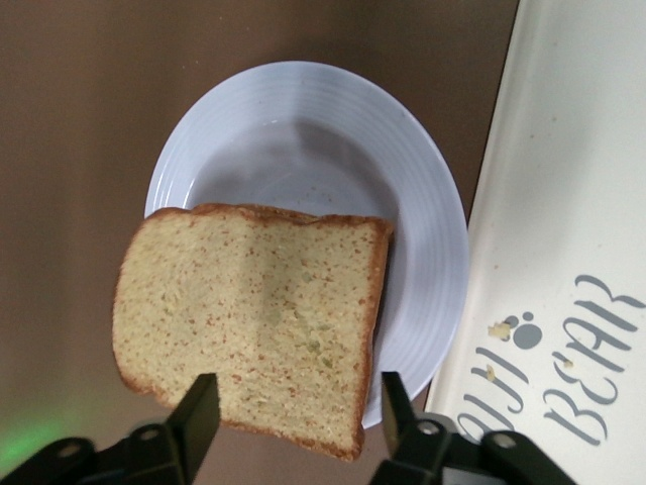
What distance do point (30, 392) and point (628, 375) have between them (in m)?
0.544

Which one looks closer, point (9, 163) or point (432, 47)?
point (432, 47)

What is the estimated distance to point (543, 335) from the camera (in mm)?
201

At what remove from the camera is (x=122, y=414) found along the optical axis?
1.193 feet

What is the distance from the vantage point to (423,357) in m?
0.204

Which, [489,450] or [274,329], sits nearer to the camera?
[489,450]

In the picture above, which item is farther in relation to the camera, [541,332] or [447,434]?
[541,332]

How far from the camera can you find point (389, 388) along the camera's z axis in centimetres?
13.9

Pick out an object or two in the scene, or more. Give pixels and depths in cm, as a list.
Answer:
- pale plate (302, 121): 22.8 cm

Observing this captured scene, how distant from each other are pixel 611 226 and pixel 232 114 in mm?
216

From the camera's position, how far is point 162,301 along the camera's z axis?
0.666 feet

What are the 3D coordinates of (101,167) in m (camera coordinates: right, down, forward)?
(-0.200, -0.068, 0.346)

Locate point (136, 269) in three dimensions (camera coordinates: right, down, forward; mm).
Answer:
(-100, 13, 206)

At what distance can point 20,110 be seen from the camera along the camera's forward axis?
0.392 m

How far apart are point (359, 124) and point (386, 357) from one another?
0.127 metres

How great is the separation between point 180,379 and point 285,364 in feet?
0.189

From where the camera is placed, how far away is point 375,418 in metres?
0.215

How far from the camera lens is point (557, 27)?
18.6 centimetres
